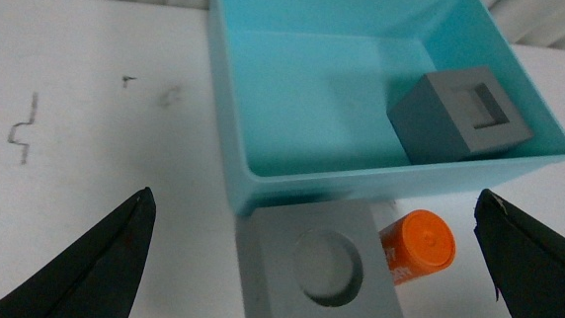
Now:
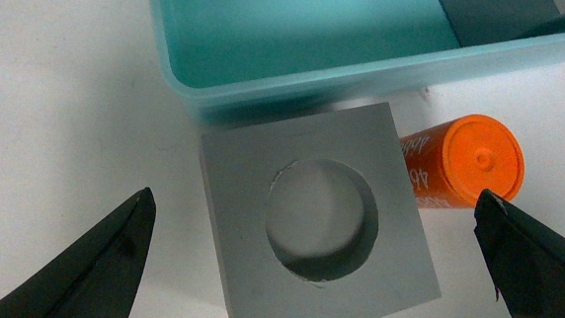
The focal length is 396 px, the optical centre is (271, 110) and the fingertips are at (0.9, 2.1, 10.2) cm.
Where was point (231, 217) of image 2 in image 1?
[272, 261]
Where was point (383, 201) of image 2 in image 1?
[366, 259]
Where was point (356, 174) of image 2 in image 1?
[348, 242]
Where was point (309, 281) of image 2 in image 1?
[321, 306]
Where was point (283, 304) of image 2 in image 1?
out of view
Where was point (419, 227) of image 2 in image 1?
[389, 278]
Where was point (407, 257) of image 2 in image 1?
[382, 297]
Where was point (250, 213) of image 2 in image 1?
[284, 259]
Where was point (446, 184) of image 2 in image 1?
[407, 254]
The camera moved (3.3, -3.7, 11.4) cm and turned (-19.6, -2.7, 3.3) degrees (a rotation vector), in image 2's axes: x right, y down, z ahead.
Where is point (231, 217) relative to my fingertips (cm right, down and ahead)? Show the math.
Match in image 1: (272, 261)
Lens distortion: small
Without the rotation = (272, 261) rotated by (19.6, 2.7, -3.3) degrees = (295, 118)
Disparity in y = 118 - 217 = -99 px
Pixels from centre = 118 - 110 = 8 px
Depth = (focal length · move down - pixels from centre · move ahead) / disparity = (396 · (-3.7) - 8 · 11.4) / (-99) = (-1465.2 - 91.2) / (-99) = -1556.4 / (-99) = 15.7 cm
Right of the camera = (x - centre x) · depth / focal length = (231 - 271) · 15.7 / 396 = -1.6 cm
Down from the camera = (y - centre y) · depth / focal length = (217 - 110) · 15.7 / 396 = 4.2 cm
Offset = (right, down, depth) - fingertips = (-1.6, 4.2, 15.7) - (0.9, 2.1, 10.2) = (-2.5, 2.1, 5.5) cm
If I closed now, would that point be between the fingertips? no
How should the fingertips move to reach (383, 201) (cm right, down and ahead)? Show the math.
Match in image 1: (366, 259)
Lens distortion: small
Without the rotation = (366, 259) rotated by (19.6, 2.7, -3.3) degrees = (384, 112)
Disparity in y = 112 - 201 = -89 px
Pixels from centre = 112 - 110 = 2 px
Depth = (focal length · move down - pixels from centre · move ahead) / disparity = (396 · (-3.7) - 2 · 11.4) / (-89) = (-1465.2 - 22.8) / (-89) = -1488 / (-89) = 16.7 cm
Right of the camera = (x - centre x) · depth / focal length = (383 - 271) · 16.7 / 396 = 4.7 cm
Down from the camera = (y - centre y) · depth / focal length = (201 - 110) · 16.7 / 396 = 3.8 cm
Offset = (right, down, depth) - fingertips = (4.7, 3.8, 16.7) - (0.9, 2.1, 10.2) = (3.8, 1.7, 6.5) cm
If I closed now, would that point be between the fingertips? no
